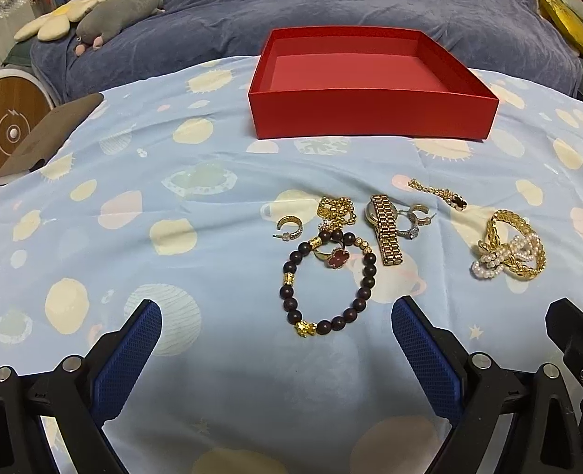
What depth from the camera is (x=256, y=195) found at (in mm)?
211

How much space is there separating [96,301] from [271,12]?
2.873 ft

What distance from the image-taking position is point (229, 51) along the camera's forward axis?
72.8cm

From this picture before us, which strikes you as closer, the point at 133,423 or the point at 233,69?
the point at 133,423

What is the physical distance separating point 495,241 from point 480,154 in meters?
0.12

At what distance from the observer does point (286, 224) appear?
0.20 meters

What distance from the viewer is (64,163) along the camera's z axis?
27.0cm

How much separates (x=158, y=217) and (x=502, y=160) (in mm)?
325

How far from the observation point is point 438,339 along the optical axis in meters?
0.08

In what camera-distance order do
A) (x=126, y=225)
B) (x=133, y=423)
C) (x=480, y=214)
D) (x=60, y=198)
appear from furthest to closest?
(x=60, y=198) → (x=126, y=225) → (x=480, y=214) → (x=133, y=423)

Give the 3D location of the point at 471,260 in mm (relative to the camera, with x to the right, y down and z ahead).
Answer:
(124, 18, 169)

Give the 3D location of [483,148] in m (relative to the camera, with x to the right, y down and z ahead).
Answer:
(0.198, -0.087, 0.236)

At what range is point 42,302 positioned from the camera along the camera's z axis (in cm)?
16.7

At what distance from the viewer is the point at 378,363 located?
13.9cm

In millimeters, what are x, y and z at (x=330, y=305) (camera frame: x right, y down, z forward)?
(22, 39, 162)

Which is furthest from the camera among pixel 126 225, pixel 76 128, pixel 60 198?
pixel 76 128

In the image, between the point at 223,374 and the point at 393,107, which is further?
the point at 393,107

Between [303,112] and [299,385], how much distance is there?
0.689 ft

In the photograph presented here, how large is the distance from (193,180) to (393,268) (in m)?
0.17

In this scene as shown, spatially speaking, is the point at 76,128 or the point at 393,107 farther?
the point at 76,128

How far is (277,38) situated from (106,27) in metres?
0.92

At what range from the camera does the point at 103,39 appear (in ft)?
2.37

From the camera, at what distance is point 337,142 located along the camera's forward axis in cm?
24.8
